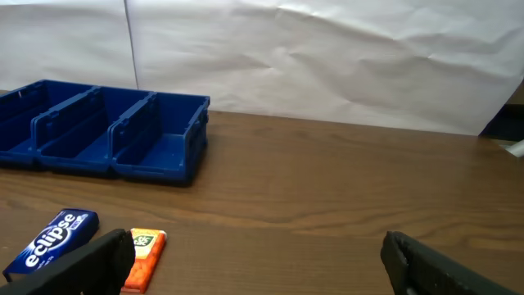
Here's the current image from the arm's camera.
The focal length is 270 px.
[request] If the camera stays put, does the blue three-compartment tray at pixel 92,129 need to go right or left to end up horizontally centred?
[reply] right
[request] Getting the blue pack to the orange box at pixel 150,238 means moving it which way on screen, right or left?
[reply] right
[request] Measured from the camera, is the blue three-compartment tray at pixel 92,129 closer or farther than the blue pack?
[reply] farther
[request] I need the image direction: is the blue three-compartment tray at pixel 92,129 up or down from the blue pack in this shot?
[reply] up
[request] Look at the orange box at pixel 150,238. Is the blue three-compartment tray at pixel 92,129 farther from the camera than that, or closer?
[reply] farther
[request] Which direction in the image, down or up, should the blue three-compartment tray at pixel 92,129 be moved toward the orange box at pixel 150,238?
[reply] down
